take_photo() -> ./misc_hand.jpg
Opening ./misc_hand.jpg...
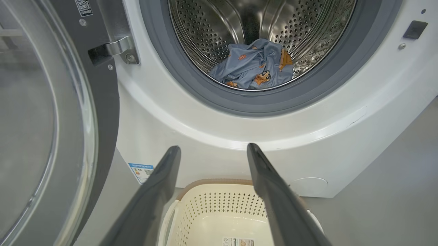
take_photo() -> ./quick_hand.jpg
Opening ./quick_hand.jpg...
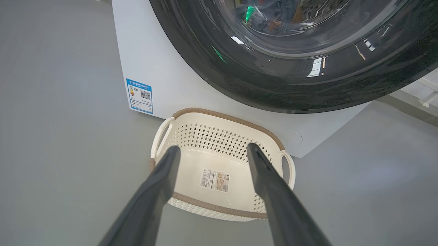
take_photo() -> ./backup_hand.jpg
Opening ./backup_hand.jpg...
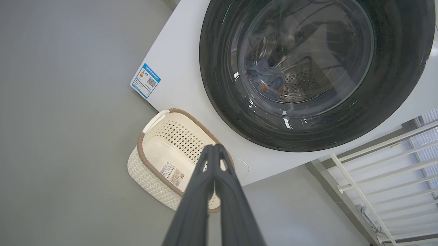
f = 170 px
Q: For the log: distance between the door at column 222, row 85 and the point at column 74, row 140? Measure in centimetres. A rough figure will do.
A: About 39 centimeters
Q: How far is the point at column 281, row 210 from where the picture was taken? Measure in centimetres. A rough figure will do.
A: About 85 centimeters
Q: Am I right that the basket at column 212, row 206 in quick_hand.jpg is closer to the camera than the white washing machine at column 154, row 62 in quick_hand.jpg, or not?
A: Yes
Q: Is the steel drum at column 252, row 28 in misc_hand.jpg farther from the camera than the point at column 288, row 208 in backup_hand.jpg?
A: No
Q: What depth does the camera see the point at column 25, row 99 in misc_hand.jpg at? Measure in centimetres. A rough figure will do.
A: About 13 centimeters
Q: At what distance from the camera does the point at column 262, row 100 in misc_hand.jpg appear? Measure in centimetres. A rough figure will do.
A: About 32 centimeters
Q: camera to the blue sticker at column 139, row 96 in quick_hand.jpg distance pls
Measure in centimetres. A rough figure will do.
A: About 46 centimeters
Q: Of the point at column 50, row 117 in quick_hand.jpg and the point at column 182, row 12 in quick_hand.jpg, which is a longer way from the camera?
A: The point at column 50, row 117 in quick_hand.jpg
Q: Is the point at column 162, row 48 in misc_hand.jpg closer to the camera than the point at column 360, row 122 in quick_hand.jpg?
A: Yes
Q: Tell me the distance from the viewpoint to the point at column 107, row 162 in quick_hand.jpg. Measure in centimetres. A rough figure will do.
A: About 41 centimeters
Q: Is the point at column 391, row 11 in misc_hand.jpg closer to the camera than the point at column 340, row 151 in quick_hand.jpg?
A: Yes
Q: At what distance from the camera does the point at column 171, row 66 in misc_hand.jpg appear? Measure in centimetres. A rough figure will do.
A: About 26 centimeters
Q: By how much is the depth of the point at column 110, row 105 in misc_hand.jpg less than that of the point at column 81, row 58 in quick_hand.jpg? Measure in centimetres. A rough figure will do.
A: 41 centimeters
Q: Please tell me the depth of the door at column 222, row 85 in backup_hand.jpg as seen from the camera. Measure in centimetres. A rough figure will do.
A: About 44 centimeters
